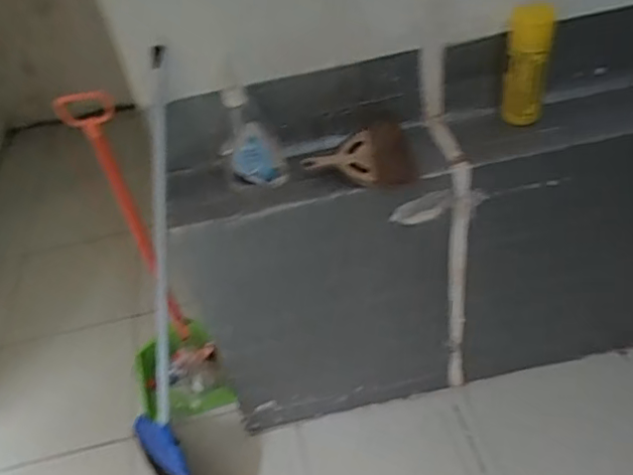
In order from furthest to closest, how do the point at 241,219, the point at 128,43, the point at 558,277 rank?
the point at 558,277 → the point at 241,219 → the point at 128,43

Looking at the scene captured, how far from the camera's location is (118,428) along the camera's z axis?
5.583 ft

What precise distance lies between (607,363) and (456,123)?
29.84 inches

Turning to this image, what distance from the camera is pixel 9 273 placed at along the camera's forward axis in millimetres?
1772

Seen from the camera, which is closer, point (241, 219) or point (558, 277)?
point (241, 219)

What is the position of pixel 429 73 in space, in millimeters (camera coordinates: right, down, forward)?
(193, -278, 1001)

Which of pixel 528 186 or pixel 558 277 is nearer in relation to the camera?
pixel 528 186

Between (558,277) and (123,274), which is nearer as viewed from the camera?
(558,277)

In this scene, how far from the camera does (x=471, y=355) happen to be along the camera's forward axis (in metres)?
1.308

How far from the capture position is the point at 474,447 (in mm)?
1336

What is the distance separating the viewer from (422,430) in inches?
54.12

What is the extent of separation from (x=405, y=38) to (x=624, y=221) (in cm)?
56.2

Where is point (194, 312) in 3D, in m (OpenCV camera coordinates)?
(-0.309, 0.190, 1.488)

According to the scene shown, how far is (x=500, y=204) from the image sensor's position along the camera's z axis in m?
1.029

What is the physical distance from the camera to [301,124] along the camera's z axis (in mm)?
1009

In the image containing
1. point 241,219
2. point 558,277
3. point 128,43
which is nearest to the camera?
point 128,43

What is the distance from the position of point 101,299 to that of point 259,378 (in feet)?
2.788

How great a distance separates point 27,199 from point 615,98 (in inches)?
65.75

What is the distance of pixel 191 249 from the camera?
39.34 inches

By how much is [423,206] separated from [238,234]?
1.042 ft

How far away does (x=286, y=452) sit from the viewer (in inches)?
52.88

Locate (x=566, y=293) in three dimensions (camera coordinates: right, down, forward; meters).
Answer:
(0.521, 0.116, 1.226)

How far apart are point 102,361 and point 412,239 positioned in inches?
42.20
